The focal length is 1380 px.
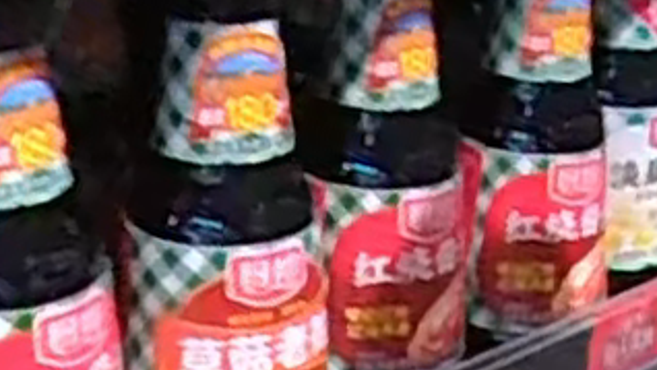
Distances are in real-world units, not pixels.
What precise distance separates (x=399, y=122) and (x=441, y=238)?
0.04m

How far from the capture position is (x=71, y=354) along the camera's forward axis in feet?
1.31

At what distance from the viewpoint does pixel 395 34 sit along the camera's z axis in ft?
1.56

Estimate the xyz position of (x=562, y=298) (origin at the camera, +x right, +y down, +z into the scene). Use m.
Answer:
(0.093, 0.045, 0.542)

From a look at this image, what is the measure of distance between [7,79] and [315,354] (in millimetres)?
140

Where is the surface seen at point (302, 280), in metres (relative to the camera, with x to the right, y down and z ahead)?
(-0.008, 0.030, 0.444)

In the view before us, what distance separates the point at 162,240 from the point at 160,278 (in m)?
0.01

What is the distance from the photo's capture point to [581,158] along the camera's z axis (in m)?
0.53

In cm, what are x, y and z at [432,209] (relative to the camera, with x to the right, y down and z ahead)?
(3.7, 0.9, 49.1)

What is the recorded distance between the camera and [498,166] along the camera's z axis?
528 mm

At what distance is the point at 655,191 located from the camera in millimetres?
594

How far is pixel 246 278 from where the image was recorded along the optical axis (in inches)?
17.05

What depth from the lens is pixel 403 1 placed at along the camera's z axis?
1.549 feet

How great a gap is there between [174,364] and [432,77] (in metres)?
0.14

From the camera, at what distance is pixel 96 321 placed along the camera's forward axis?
0.41m

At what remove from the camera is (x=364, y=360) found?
1.639 ft

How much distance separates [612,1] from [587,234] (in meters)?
0.10
